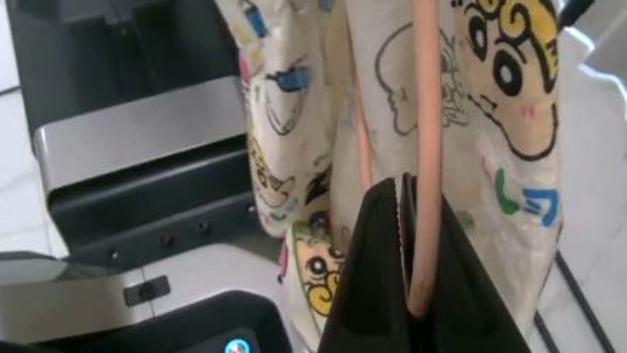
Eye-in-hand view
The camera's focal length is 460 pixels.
Along the optical axis, the point at (x=582, y=267) is offset behind the point at (x=69, y=267) by 79.7 cm.
Given the point at (x=54, y=117) and the point at (x=597, y=2), the farther one from the lens is the point at (x=597, y=2).
The 3D distance between the point at (x=220, y=206) and the point at (x=120, y=52) comes to 13.6 cm.
From where the picture was taken, the point at (x=220, y=206) is about 33.7 cm away.
A straight line from the point at (x=54, y=117) to the point at (x=69, y=267) would be 10.4 cm long.
From where the picture was taken, the point at (x=13, y=173) is about 103.1 cm away.
The camera's distance to the point at (x=120, y=52) comes out to 35.8 cm.
distance from the point at (x=13, y=173) to the point at (x=582, y=267) is roughly 134.2 cm
